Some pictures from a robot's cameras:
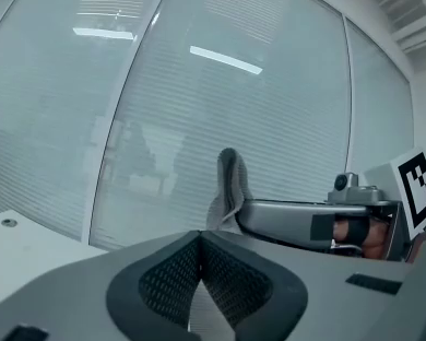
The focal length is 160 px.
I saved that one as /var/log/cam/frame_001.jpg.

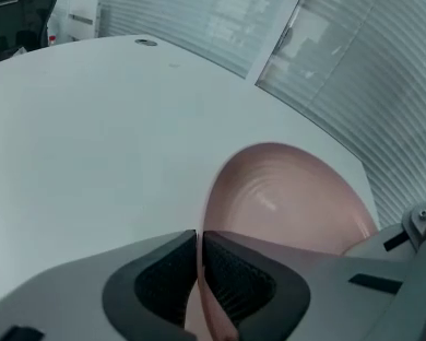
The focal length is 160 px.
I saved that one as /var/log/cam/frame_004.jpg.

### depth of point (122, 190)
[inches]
around 5.0 inches

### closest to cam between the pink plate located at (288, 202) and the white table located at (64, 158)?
the white table

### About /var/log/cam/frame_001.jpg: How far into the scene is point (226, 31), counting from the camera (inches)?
around 21.9 inches

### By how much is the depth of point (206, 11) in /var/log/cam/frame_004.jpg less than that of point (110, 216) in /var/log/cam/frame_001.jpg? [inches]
7.1 inches

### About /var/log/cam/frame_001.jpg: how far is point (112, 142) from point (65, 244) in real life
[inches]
around 16.2 inches

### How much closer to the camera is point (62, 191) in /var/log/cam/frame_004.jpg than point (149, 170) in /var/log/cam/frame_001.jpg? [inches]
17.4 inches

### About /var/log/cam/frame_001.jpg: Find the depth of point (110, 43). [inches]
around 18.1 inches

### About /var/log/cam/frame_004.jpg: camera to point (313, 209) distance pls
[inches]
around 6.9 inches

